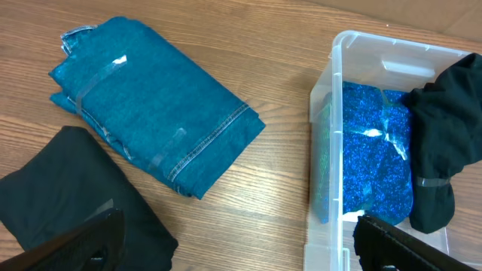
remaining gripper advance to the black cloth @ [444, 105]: 26.5 centimetres
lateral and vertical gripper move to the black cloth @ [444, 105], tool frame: right by 29.3 centimetres; down by 4.1 centimetres
